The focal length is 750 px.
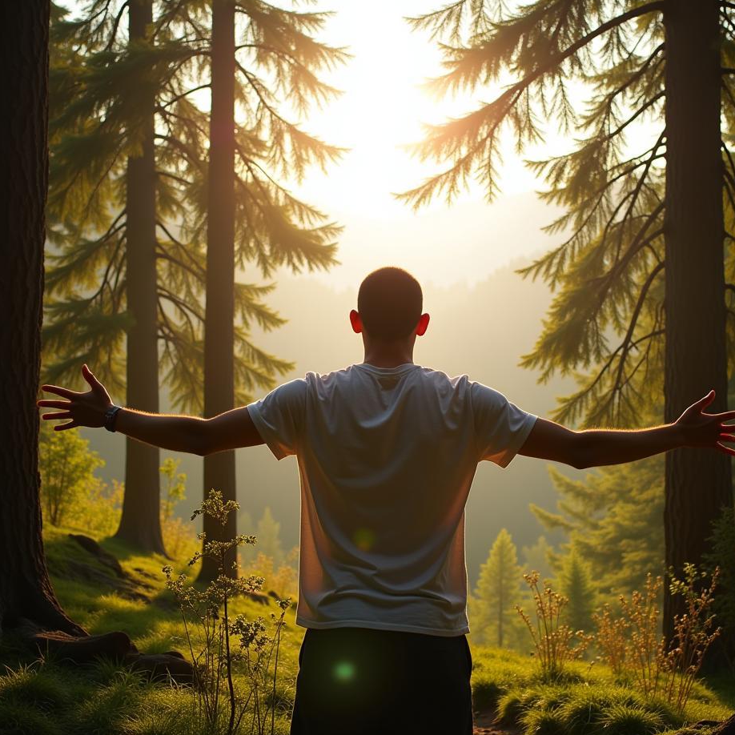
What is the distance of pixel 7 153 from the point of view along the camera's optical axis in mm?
5015

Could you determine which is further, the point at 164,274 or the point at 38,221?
the point at 164,274

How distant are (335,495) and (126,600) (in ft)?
23.1

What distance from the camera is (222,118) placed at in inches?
461

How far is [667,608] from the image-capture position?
25.9 feet

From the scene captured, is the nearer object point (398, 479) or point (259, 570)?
point (398, 479)

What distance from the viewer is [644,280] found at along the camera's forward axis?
1038cm

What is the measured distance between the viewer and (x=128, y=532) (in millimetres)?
12973

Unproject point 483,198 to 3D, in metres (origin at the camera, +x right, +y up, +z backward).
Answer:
(1.44, 2.08, -9.25)

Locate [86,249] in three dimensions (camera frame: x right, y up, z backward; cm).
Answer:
(-511, 215, -1382)

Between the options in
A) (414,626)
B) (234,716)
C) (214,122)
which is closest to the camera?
(414,626)

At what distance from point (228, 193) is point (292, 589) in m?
6.82

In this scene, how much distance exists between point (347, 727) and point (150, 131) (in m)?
12.8

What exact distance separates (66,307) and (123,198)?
271 centimetres

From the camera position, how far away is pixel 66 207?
1155cm

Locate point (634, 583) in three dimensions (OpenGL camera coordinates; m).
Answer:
(7.69, -6.21, -21.48)

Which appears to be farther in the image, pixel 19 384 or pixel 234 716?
pixel 19 384

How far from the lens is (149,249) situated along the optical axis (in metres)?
13.8

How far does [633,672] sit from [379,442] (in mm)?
5495

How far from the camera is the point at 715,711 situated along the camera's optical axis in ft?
18.6

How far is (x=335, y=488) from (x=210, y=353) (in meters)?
9.63

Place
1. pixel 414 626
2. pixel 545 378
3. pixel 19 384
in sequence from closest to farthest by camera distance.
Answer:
1. pixel 414 626
2. pixel 19 384
3. pixel 545 378

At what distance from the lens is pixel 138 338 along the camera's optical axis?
44.3 feet
